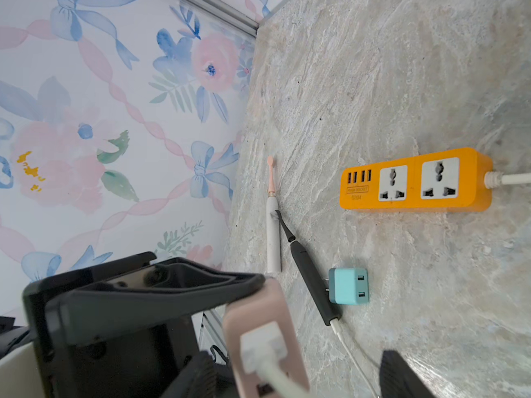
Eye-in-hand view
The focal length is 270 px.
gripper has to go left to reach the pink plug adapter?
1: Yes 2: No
1
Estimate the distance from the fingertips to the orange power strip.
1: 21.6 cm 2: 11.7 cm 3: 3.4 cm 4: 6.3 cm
1
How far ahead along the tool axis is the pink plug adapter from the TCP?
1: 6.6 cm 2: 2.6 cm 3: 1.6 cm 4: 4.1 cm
3
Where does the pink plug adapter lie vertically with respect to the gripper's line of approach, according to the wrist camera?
0.8 cm up
